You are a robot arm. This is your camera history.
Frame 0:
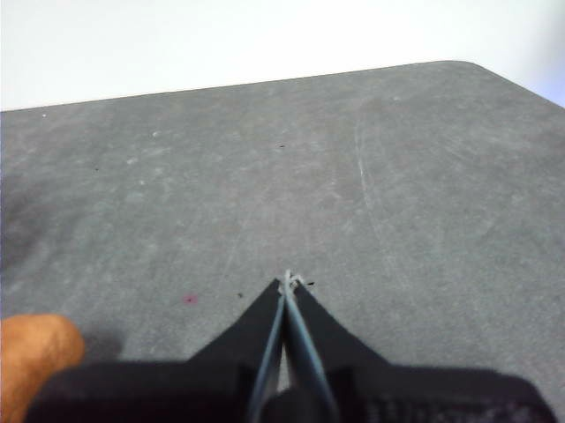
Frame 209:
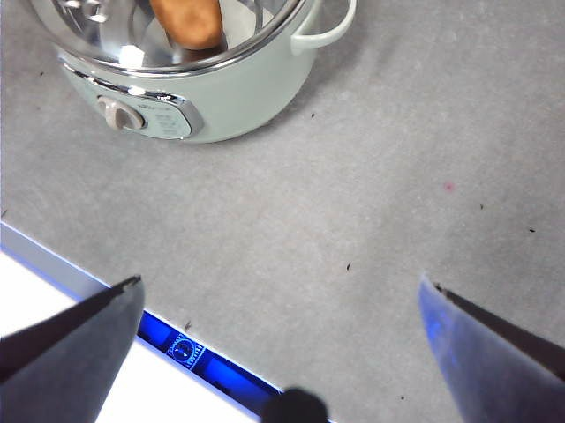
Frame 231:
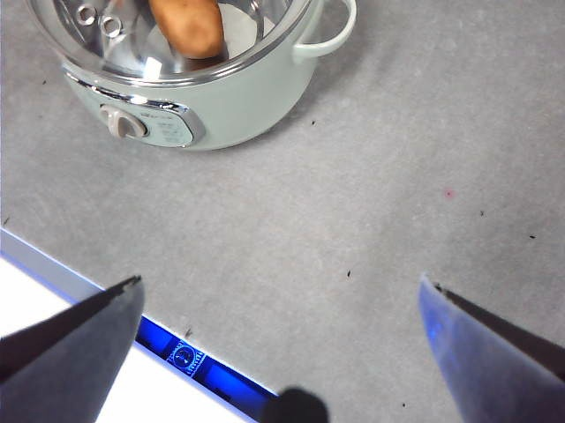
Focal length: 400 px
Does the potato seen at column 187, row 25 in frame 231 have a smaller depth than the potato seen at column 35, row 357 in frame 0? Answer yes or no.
No
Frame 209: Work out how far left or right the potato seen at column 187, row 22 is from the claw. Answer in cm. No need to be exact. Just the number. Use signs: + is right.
-8
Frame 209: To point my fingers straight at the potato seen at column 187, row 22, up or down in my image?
up
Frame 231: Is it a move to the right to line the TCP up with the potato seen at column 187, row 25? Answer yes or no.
No
